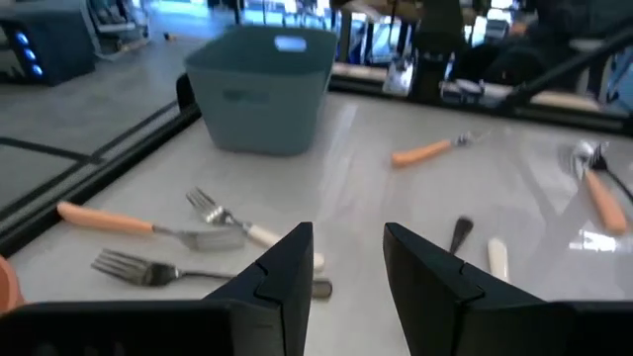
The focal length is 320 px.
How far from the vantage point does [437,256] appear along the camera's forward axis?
7.8 cm

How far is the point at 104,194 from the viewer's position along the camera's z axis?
379 mm

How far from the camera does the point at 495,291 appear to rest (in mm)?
61

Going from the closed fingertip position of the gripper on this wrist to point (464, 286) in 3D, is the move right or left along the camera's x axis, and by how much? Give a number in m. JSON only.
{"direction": "right", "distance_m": 0.019}

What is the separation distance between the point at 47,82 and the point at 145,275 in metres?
2.94

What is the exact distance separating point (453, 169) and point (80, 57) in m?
3.15

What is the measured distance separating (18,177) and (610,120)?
2.21 m

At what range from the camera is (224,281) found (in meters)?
0.30

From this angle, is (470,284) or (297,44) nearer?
(470,284)

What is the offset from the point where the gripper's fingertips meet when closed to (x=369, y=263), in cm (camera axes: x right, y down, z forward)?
(4.1, 6.5, 21.7)

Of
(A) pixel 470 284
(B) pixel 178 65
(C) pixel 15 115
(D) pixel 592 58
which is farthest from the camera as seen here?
(B) pixel 178 65

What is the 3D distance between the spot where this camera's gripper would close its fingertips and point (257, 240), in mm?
240

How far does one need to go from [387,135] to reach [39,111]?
2.52m

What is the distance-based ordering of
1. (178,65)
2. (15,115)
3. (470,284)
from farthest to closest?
(178,65), (15,115), (470,284)

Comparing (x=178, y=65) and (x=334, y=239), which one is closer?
(x=334, y=239)

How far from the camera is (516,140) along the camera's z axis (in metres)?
0.55

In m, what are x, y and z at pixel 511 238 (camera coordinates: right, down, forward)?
(0.222, 0.067, 0.366)

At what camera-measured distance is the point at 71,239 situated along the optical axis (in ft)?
1.06

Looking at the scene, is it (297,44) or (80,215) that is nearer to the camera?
(80,215)

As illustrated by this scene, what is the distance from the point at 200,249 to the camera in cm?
32.0

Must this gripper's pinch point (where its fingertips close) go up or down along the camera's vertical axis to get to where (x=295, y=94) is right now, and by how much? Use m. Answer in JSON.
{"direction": "up", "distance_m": 0.125}

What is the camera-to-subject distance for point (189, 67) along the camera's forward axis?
38.4 cm

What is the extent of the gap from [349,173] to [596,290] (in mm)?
293

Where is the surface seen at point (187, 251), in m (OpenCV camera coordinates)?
(-0.133, 0.071, 0.322)

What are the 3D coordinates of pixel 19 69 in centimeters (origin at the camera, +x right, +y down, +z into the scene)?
(-227.2, -84.3, 240.2)

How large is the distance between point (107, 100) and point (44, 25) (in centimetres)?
69.7

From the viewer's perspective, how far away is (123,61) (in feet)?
9.60
